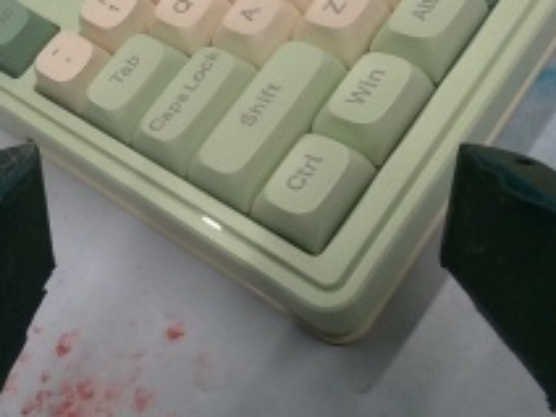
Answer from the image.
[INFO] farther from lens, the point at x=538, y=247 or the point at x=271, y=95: The point at x=271, y=95.
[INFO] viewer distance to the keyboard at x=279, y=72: 13.1 cm.
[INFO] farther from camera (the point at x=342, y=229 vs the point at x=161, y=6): The point at x=161, y=6.
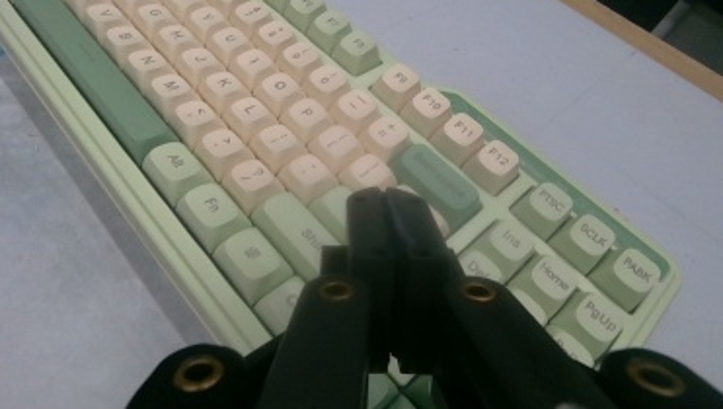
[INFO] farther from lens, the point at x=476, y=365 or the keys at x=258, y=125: The keys at x=258, y=125.
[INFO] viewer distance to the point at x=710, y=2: 125.0 cm.
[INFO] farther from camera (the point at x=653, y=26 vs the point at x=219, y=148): The point at x=653, y=26.
